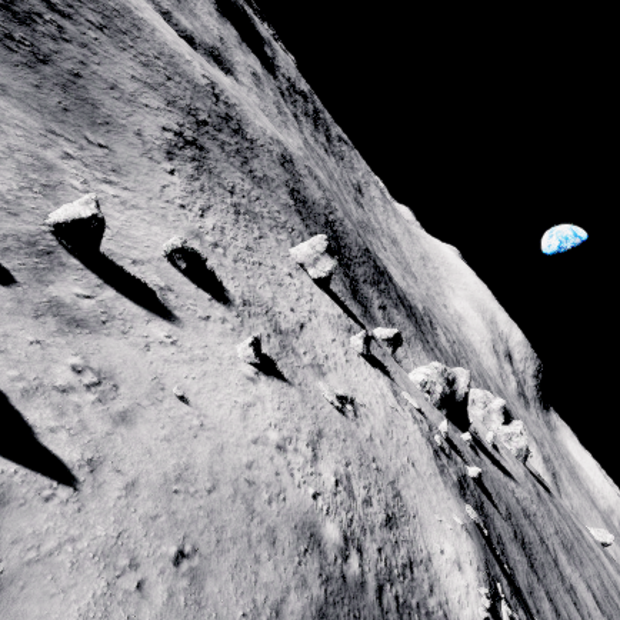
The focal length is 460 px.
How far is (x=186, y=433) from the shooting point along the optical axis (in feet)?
48.4

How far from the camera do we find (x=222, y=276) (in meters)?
32.5

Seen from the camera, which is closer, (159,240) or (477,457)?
(159,240)

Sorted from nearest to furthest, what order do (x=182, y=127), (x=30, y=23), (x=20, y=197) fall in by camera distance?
(x=20, y=197)
(x=30, y=23)
(x=182, y=127)

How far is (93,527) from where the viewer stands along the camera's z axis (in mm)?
9464

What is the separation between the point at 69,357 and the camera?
13.4 metres

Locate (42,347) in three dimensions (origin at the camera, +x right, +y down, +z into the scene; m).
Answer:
(-7.32, 1.02, 12.90)

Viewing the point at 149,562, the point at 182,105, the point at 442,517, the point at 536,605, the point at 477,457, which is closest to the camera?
the point at 149,562

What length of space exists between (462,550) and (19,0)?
1971 inches

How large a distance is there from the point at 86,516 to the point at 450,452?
4197 centimetres

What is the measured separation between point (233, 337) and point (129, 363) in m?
10.3

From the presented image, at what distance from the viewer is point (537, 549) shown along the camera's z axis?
56209mm

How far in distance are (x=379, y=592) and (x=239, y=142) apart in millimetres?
64160

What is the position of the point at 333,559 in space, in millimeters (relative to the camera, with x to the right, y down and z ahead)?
(836, 8500, 15832)

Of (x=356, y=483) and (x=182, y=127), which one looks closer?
(x=356, y=483)

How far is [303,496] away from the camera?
1748cm

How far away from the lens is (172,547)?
10.6 meters

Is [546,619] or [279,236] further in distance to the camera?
[279,236]

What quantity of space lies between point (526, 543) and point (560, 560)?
19556 millimetres

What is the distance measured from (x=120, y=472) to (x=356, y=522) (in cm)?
1152

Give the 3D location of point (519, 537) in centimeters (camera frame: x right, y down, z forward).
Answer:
(2336, 2529, 5058)

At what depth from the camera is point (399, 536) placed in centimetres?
2210

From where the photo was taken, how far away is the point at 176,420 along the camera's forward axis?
14.9 m
